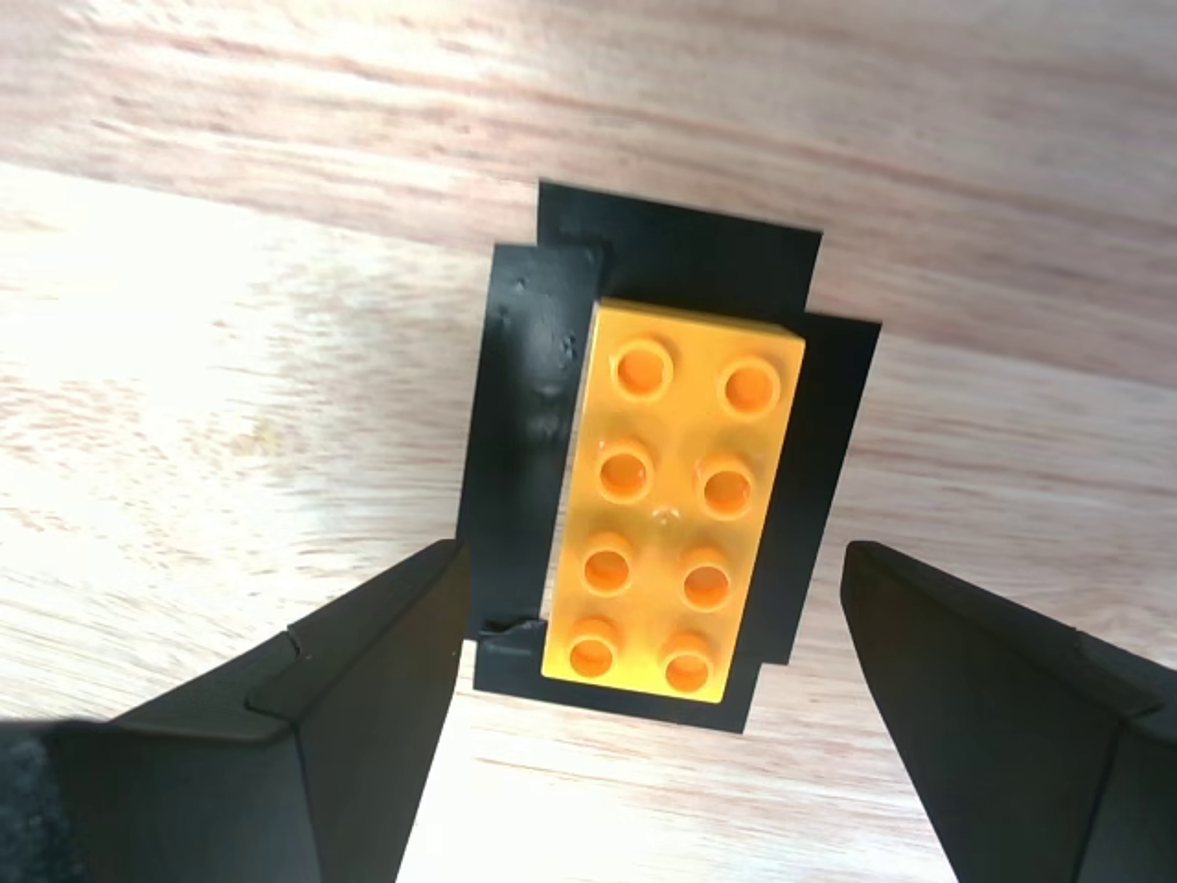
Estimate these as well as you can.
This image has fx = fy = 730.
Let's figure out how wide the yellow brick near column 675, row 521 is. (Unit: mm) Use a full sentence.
The yellow brick near column 675, row 521 measures 32 mm across.
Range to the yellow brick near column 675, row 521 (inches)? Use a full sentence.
The range from the camera to the yellow brick near column 675, row 521 is 4.7 in.
